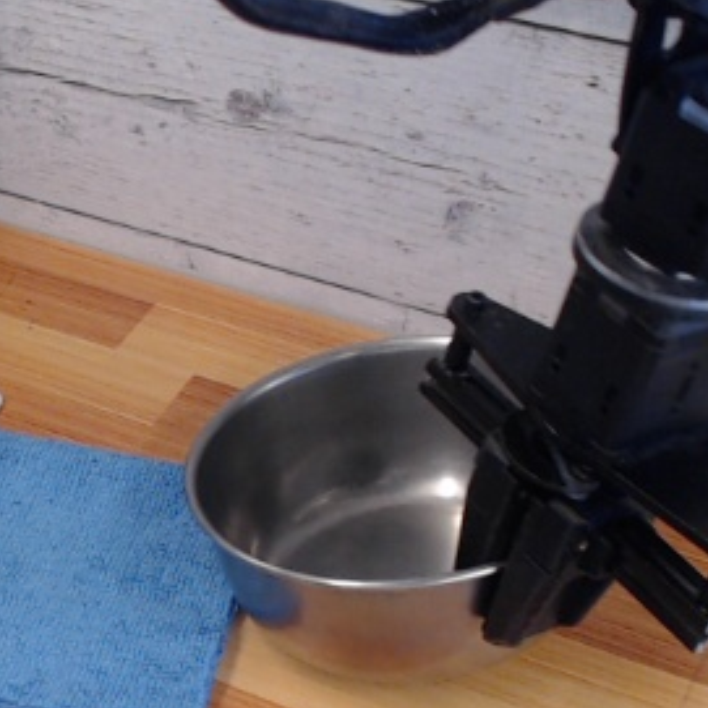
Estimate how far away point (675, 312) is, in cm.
32.3
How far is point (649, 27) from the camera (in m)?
0.31
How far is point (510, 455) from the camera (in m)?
0.38
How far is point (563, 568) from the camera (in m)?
0.37
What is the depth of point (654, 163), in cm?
31.8
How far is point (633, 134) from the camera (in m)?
0.32
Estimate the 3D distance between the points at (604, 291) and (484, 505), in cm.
7.4
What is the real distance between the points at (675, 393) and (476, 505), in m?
0.06
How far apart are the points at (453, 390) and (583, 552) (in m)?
0.06
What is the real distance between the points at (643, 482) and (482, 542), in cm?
5.2
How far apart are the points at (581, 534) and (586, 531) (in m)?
0.001
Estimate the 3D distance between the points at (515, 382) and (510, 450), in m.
0.02
